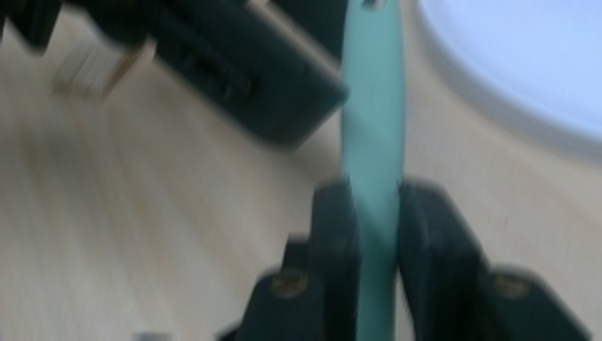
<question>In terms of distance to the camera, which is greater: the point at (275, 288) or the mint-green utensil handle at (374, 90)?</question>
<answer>The mint-green utensil handle at (374, 90).</answer>
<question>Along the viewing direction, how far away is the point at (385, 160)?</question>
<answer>9 centimetres.</answer>
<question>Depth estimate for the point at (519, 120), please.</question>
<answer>16 centimetres.</answer>
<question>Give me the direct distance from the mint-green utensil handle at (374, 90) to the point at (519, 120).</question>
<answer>10 centimetres.</answer>
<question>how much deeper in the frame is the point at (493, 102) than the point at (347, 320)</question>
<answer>10 centimetres.</answer>
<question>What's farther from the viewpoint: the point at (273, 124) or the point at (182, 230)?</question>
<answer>The point at (182, 230).</answer>
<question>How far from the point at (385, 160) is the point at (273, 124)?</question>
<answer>3 centimetres.</answer>
